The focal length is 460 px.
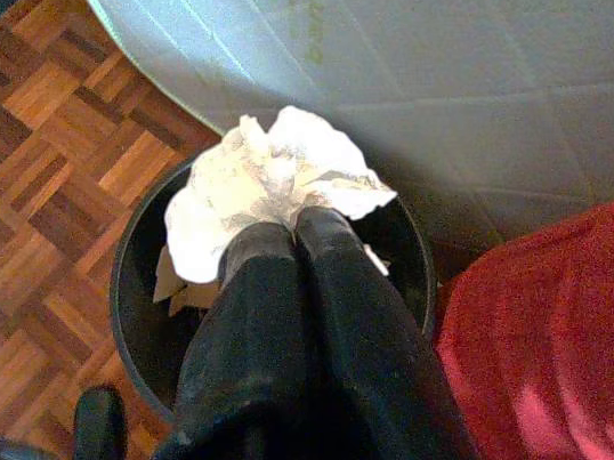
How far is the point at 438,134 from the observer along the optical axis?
1.148 feet

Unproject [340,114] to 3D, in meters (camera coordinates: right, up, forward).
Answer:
(0.030, 0.106, 0.416)

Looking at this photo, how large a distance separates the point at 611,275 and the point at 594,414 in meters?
0.060

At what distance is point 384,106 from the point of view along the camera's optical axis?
36.3 cm

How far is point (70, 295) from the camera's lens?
0.693 m

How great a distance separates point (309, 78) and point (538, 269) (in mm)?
243

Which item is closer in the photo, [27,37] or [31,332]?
[31,332]

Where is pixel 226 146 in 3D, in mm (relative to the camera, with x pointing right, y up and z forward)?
(-22, 23, 123)

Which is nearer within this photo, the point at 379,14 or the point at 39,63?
the point at 379,14

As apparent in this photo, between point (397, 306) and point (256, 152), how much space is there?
0.205 feet

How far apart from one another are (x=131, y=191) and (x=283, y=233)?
2.309ft

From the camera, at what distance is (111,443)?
0.607m

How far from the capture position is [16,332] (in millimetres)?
680

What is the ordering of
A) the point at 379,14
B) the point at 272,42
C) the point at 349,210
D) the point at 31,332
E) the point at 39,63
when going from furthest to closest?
the point at 39,63
the point at 31,332
the point at 272,42
the point at 379,14
the point at 349,210

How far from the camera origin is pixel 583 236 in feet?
0.748

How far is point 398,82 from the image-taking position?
1.062 ft

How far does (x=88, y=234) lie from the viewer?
0.718 m

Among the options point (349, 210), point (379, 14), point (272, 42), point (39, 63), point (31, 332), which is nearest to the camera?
point (349, 210)

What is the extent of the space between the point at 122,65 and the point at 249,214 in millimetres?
815

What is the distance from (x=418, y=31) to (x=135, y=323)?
0.334 meters

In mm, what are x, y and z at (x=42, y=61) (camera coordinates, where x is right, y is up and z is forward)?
(-495, 316, 806)

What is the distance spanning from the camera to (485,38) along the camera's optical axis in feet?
0.803

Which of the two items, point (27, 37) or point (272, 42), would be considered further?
point (27, 37)
